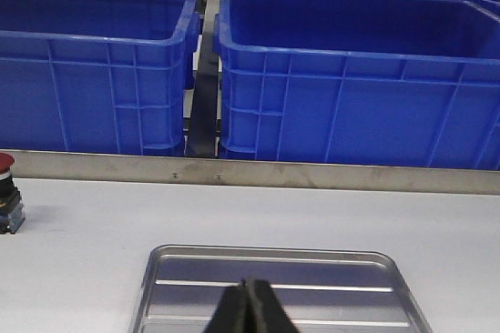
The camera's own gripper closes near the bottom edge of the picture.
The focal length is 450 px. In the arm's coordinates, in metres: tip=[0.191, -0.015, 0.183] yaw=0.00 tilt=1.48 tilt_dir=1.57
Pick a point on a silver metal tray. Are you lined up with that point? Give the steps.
Silver metal tray: at (348, 300)
Going straight down, the gripper lands: below the image
Error right in the image ≈ 0.094 m
Error up in the image ≈ 0.225 m
Image right, in the arm's axes = (cos(yaw), sin(yaw)) = (cos(0.00), sin(0.00)) = (1.000, 0.000)
Image up, in the arm's axes = (-sin(yaw), cos(yaw)) = (0.000, 1.000)
Move = error right * image right + error up * image up = 0.094 * (1.000, 0.000) + 0.225 * (0.000, 1.000) = (0.094, 0.225) m
Target = tip + move = (0.191, -0.015) + (0.094, 0.225) = (0.285, 0.210) m
Distance to move = sqrt(0.094^2 + 0.225^2) = 0.244 m
Lined up (within 0.02 m)? 0.244 >= 0.02, so no
